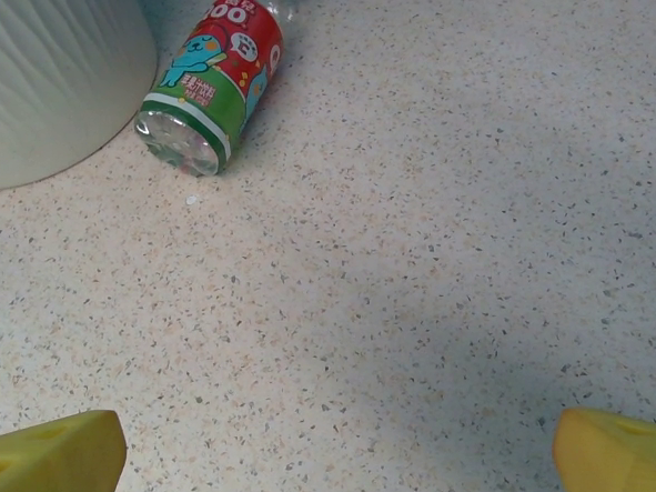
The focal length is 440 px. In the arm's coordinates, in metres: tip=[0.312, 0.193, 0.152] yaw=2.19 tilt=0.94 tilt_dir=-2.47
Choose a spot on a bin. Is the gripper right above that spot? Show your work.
Bin: at (52, 90)
Where the gripper would land: (361, 469)
Gap right in the picture ≈ -0.181 m
Gap up in the picture ≈ 0.213 m
Picture right, in the arm's axes = (cos(yaw), sin(yaw)) = (cos(2.19), sin(2.19)) = (-0.580, 0.814)
Picture up, in the arm's axes = (-sin(yaw), cos(yaw)) = (-0.814, -0.580)
Move = gap right × picture right + gap up × picture up = -0.181 × (-0.580, 0.814) + 0.213 × (-0.814, -0.580) = (-0.068, -0.271) m
Target = tip + move = (0.312, 0.193) + (-0.068, -0.271) = (0.244, -0.078) m
Distance to move = √((-0.068)² + (-0.271)²) = 0.279 m
Lined up (within 0.02 m)? 0.279 ≥ 0.02, so no
